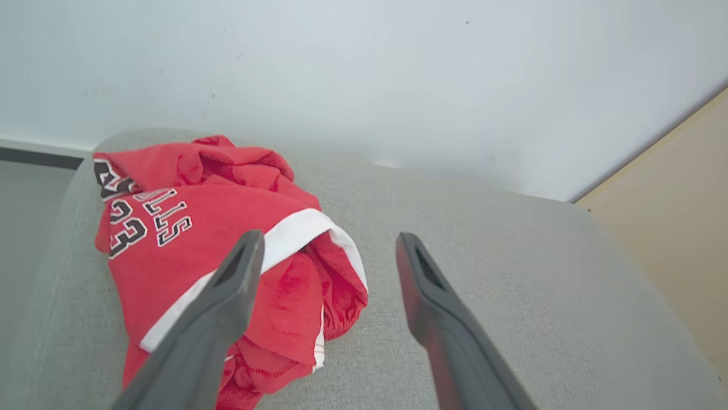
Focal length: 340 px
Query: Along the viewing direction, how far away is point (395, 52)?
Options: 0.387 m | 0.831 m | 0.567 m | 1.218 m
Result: 0.567 m
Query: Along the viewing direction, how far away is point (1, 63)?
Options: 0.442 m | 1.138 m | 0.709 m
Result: 0.442 m
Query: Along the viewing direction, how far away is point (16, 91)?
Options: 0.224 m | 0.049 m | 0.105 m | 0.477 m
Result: 0.477 m
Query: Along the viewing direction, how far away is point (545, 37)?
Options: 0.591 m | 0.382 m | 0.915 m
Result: 0.591 m
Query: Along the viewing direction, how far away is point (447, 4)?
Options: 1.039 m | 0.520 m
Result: 0.520 m
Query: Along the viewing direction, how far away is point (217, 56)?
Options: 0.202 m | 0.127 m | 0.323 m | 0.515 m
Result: 0.515 m
